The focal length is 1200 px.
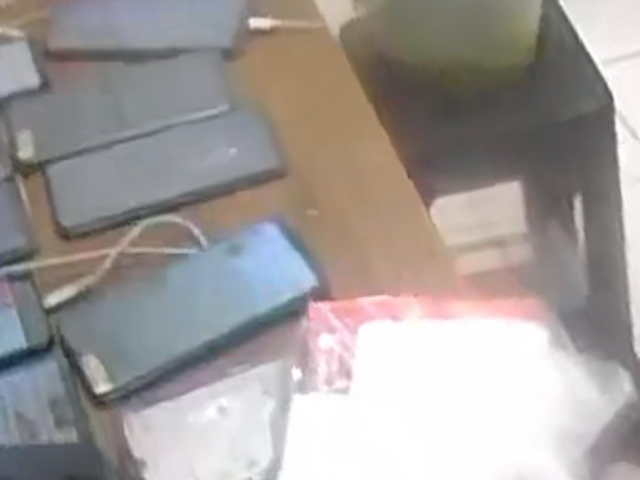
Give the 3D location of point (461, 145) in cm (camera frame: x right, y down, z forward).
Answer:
(15.6, -10.4, 133.6)

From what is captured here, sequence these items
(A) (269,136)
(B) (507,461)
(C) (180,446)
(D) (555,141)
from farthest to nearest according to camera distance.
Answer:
(D) (555,141)
(A) (269,136)
(C) (180,446)
(B) (507,461)

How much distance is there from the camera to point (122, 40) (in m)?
0.99

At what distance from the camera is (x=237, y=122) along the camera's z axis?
0.88 m

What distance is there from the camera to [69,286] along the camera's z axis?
30.34 inches

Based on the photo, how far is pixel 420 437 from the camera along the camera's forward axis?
51.0 centimetres

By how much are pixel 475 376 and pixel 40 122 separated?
1.667 ft

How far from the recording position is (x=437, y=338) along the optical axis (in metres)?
0.55

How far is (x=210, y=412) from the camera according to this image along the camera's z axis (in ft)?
2.19

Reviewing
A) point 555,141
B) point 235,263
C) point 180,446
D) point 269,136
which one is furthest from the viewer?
point 555,141

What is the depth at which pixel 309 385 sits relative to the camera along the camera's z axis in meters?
0.55

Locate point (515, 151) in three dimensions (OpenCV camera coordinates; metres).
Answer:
(0.218, -0.099, 1.358)

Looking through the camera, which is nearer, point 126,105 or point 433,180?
point 126,105

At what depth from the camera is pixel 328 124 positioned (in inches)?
36.14

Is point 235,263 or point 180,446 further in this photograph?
point 235,263

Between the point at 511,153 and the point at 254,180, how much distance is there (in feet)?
1.90

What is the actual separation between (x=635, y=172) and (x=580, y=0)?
676 millimetres

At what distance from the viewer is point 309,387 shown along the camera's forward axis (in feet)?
1.80

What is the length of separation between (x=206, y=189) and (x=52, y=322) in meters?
0.15

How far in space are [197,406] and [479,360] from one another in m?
0.20

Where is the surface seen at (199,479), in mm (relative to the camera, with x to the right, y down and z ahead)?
(-64, 127, 638)

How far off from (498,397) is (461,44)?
0.95 m
